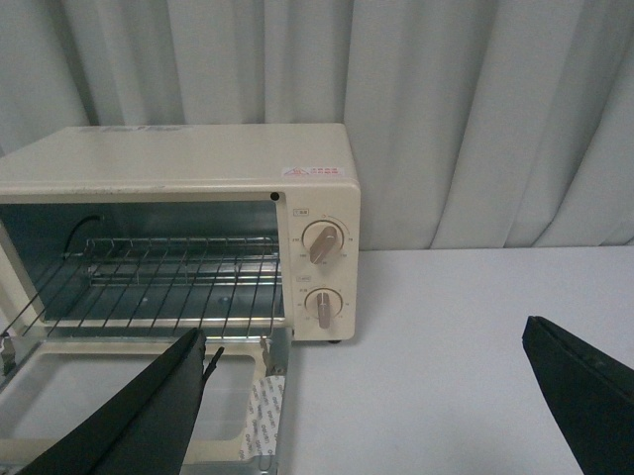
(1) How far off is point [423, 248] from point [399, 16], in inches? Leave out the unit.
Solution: 13.1
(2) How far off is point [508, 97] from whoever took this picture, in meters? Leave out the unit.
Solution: 0.464
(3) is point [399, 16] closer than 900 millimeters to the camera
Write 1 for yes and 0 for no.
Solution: 1
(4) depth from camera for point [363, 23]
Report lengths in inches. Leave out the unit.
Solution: 17.0
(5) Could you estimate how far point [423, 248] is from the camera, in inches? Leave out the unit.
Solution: 24.6
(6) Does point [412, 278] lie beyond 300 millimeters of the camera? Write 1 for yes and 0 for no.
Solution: 1
